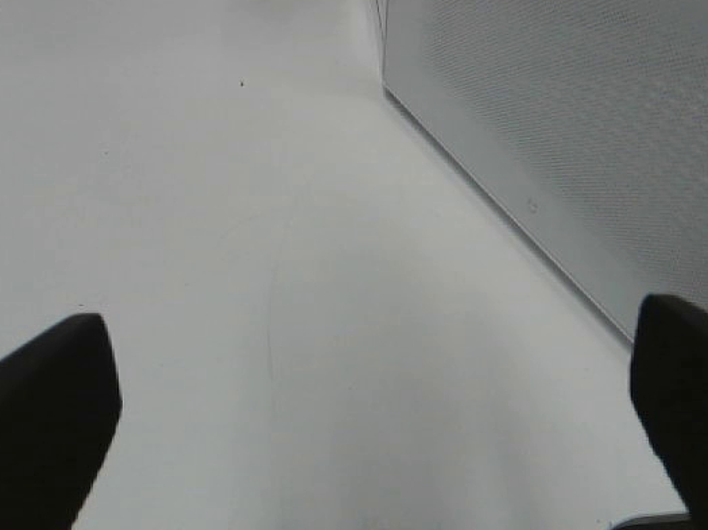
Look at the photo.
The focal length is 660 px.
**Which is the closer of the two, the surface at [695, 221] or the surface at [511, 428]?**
The surface at [695, 221].

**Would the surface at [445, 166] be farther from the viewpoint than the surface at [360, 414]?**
Yes.

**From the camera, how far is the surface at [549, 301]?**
Roughly 43.4 centimeters.

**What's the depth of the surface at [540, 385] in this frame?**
Roughly 40.0 centimeters.

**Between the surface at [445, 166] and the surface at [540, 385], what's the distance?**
Roughly 18.7 centimeters.

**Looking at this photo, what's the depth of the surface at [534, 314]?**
Roughly 42.9 centimeters.

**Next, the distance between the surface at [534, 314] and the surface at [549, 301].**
Roughly 1.5 centimeters.

